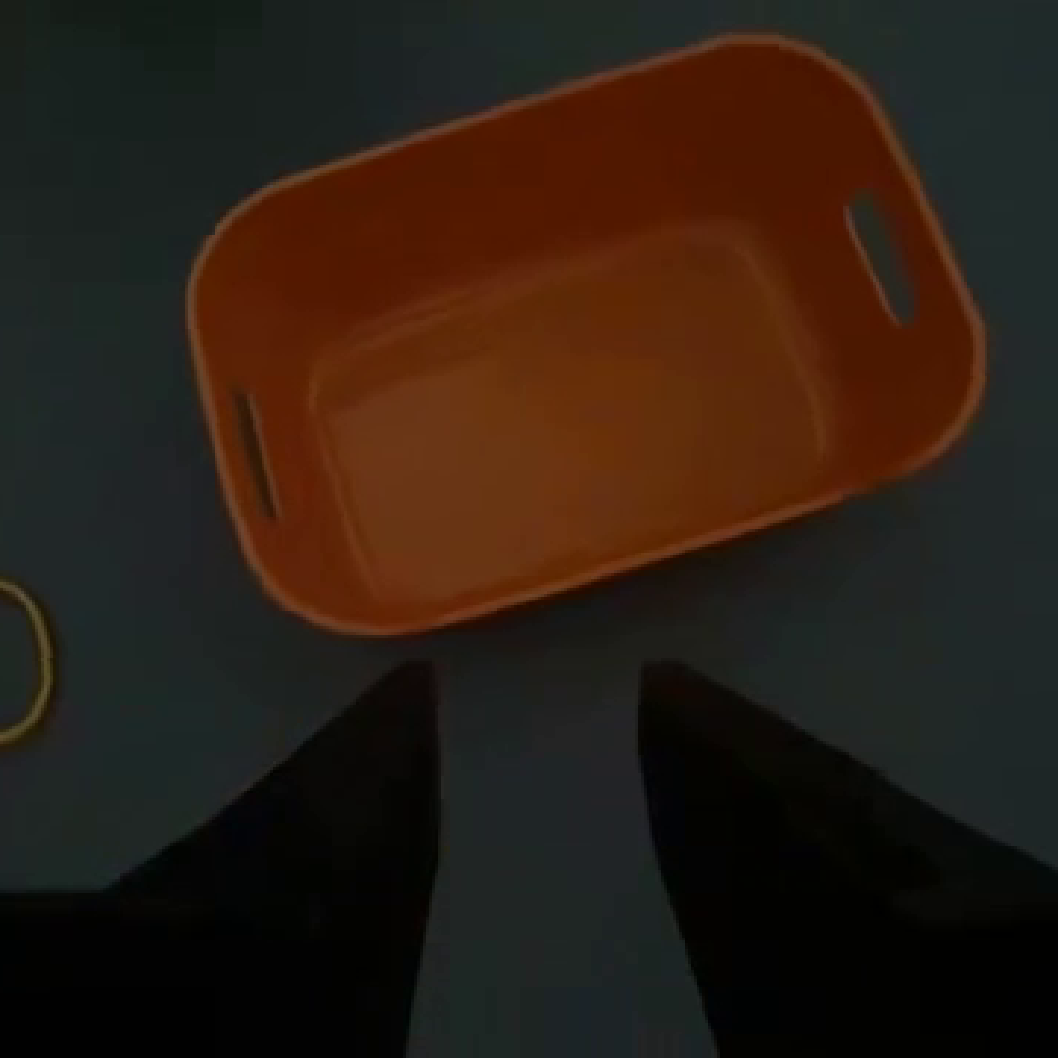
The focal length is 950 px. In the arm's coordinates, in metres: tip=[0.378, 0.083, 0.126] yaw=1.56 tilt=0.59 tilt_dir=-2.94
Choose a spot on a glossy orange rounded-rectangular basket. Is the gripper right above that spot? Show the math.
Glossy orange rounded-rectangular basket: pixel (583, 336)
Spot straight below the gripper: (578, 724)
Offset right in the image ≈ 0.004 m
Offset up in the image ≈ 0.103 m
Image right, in the arm's axes = (cos(yaw), sin(yaw)) = (cos(1.56), sin(1.56)) = (0.011, 1.000)
Image up, in the arm's axes = (-sin(yaw), cos(yaw)) = (-1.000, 0.011)
Move = offset right × image right + offset up × image up = 0.004 × (0.011, 1.000) + 0.103 × (-1.000, 0.011) = (-0.103, 0.005) m
New position = tip + move = (0.378, 0.083) + (-0.103, 0.005) = (0.275, 0.088) m
Distance to move = √((-0.103)² + 0.005²) = 0.103 m
Lined up (within 0.02 m)? 0.103 ≥ 0.02, so no
